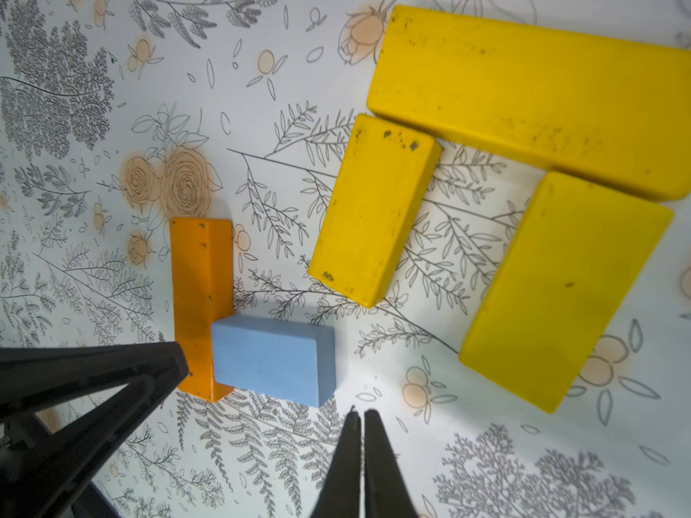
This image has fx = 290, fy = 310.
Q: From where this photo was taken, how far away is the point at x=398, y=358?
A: Looks like 11.9 centimetres.
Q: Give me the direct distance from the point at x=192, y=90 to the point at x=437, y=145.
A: Looks like 13.4 centimetres.
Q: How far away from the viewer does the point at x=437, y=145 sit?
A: Roughly 9.6 centimetres.
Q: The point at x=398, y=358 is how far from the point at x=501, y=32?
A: Approximately 10.8 centimetres.
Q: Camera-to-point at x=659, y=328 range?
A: Its depth is about 8.2 centimetres.
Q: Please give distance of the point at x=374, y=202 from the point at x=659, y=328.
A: About 9.3 centimetres, straight-line.
